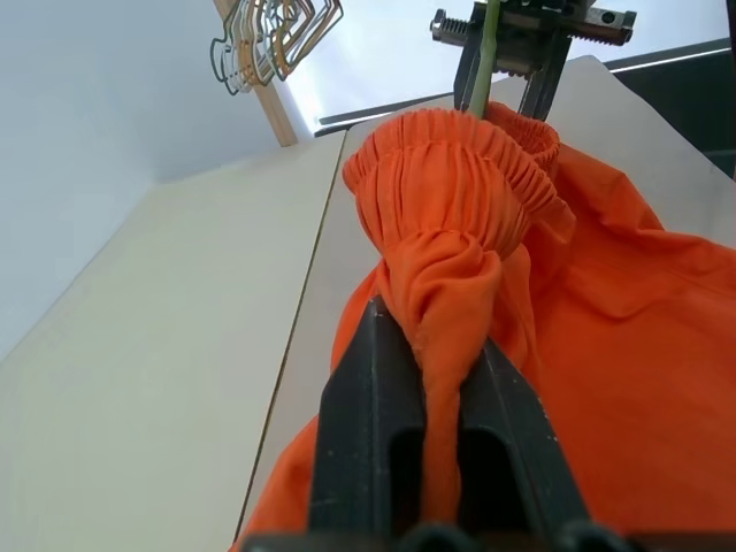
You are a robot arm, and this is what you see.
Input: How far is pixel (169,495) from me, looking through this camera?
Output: Approximately 31.2 cm.
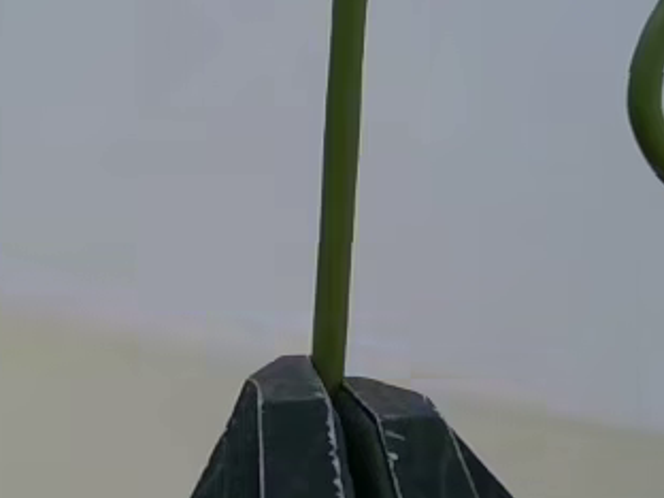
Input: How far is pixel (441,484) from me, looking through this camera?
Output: Approximately 6.9 cm.
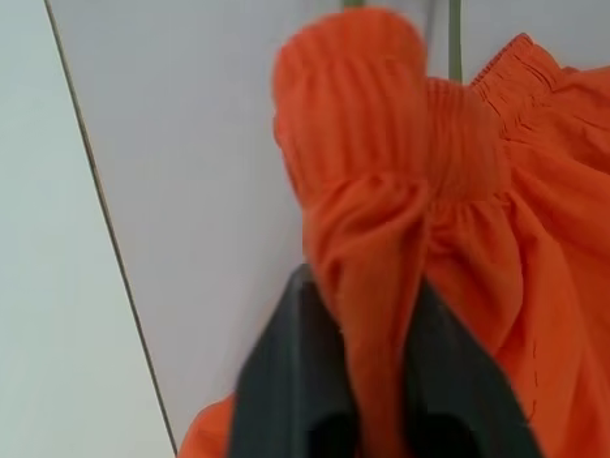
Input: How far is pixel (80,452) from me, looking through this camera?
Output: Approximately 26.9 cm.
